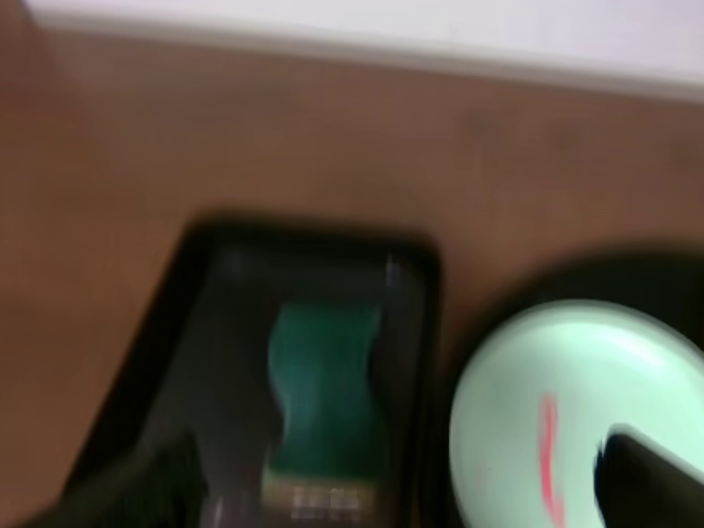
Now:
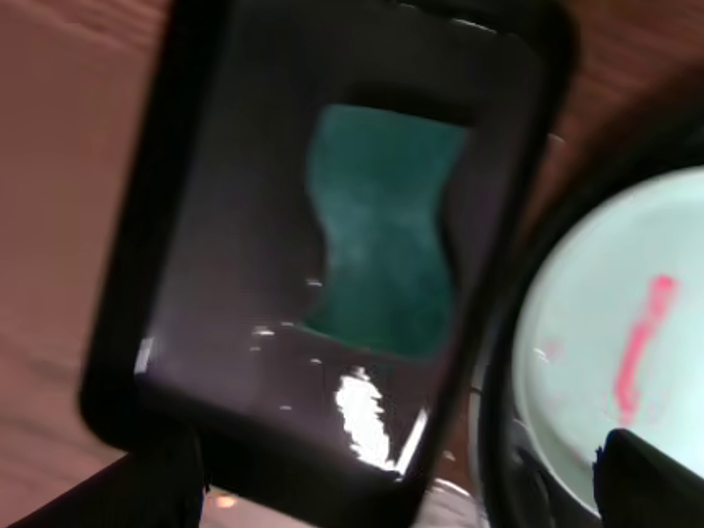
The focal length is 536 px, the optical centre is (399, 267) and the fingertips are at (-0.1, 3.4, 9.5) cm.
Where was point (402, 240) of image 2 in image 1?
[345, 389]
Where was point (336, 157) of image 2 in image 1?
[289, 342]
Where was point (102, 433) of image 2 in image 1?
out of view
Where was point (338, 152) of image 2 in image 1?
[290, 339]
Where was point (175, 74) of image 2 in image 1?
[167, 305]
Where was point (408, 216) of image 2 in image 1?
[347, 373]
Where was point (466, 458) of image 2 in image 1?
out of view
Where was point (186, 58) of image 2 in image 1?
[175, 297]
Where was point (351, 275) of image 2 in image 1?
[304, 424]
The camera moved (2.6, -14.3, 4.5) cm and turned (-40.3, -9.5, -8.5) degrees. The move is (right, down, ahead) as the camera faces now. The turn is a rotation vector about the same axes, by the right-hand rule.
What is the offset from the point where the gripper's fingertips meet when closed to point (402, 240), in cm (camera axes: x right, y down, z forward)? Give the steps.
Same point in image 1: (345, 389)
Lens distortion: small
With the camera's turn undone = (345, 389) rotated by (40.3, 9.5, 8.5) degrees = (449, -14)
Disparity in y = -14 - 240 = -254 px
Pixels from centre = -14 - 267 = -281 px
Depth = (focal length · move down - pixels from centre · move ahead) / disparity = (536 · (-14.3) - (-281) · 4.5) / (-254) = (-7664.8 - (-1264.5)) / (-254) = -6400.3 / (-254) = 25.2 cm
Right of the camera = (x - centre x) · depth / focal length = (402 - 399) · 25.2 / 536 = 0.1 cm
Down from the camera = (y - centre y) · depth / focal length = (240 - 267) · 25.2 / 536 = -1.3 cm
From the fingertips = (right, down, depth) - fingertips = (0.1, -1.3, 25.2) - (-0.1, 3.4, 9.5) = (0.2, -4.7, 15.7) cm
If I closed now, would that point be between the fingertips? no
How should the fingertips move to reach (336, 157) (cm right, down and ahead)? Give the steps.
Same point in image 1: (289, 342)
Lens distortion: small
With the camera's turn undone = (289, 342) rotated by (40.3, 9.5, 8.5) degrees = (392, -83)
Disparity in y = -83 - 157 = -240 px
Pixels from centre = -83 - 267 = -350 px
Depth = (focal length · move down - pixels from centre · move ahead) / disparity = (536 · (-14.3) - (-350) · 4.5) / (-240) = (-7664.8 - (-1575)) / (-240) = -6089.8 / (-240) = 25.4 cm
Right of the camera = (x - centre x) · depth / focal length = (336 - 399) · 25.4 / 536 = -3.0 cm
Down from the camera = (y - centre y) · depth / focal length = (157 - 267) · 25.4 / 536 = -5.2 cm
From the fingertips = (right, down, depth) - fingertips = (-3.0, -5.2, 25.4) - (-0.1, 3.4, 9.5) = (-2.9, -8.6, 15.9) cm
If I closed now, would that point be between the fingertips? no
